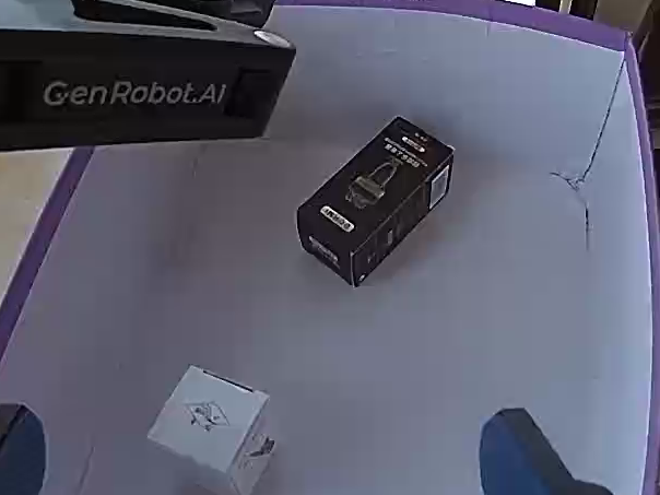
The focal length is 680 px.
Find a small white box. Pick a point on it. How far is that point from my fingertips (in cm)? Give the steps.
Where the fingertips would meet: at (269, 424), depth ≈ 12.9 cm
Small white box: at (212, 432), depth ≈ 26.9 cm
Ahead = object depth − fingertip depth = 26.9 − 12.9 = 14.0 cm
Right of the fingertips ≈ -2.2 cm
Down from the fingertips ≈ 4.3 cm
Distance = √(ahead² + right² + down²) = √(14.0² + (-2.2)² + 4.3²) = 14.8 cm
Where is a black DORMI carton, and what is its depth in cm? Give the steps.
Pixel: (376, 200)
Opposite edges: (317, 259), (435, 137)
Size in pixels = √((435 − 317)² + (259 − 137)²) = 170 px
Actual size ≈ 8.8 cm
Distance from the camera = focal length × actual size / size in pixels = 680 × 8.8 / 170 = 35.2 cm
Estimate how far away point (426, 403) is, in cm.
29.7
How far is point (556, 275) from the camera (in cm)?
32.1
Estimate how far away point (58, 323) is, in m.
0.276
